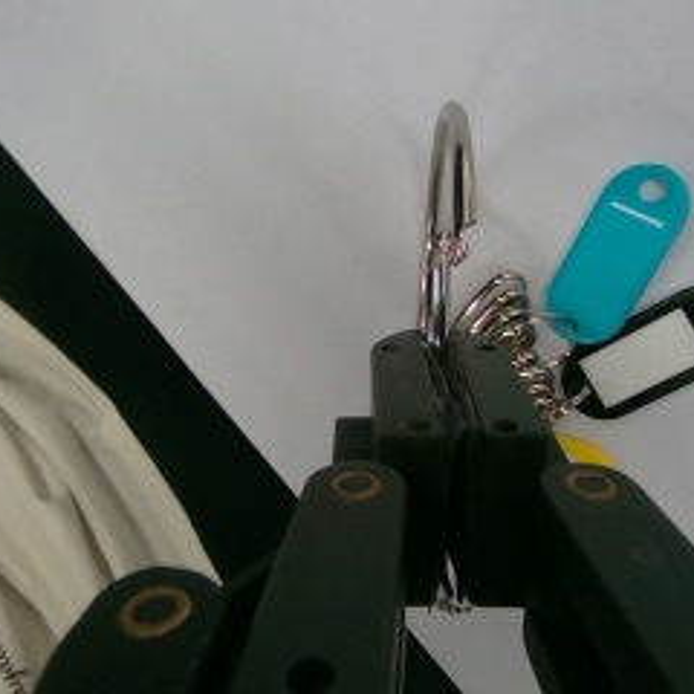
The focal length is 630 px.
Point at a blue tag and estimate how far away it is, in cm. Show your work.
Location: (640, 215)
Edges: (570, 336), (666, 168)
Size in the image = √((666 − 570)² + (336 − 168)²) = 193 px
Actual size ≈ 4.7 cm
Depth = focal length × actual size / size in the image = 630 × 4.7 / 193 = 15.3 cm
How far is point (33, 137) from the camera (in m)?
0.231
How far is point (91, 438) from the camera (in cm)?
32.0
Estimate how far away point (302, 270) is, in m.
0.198
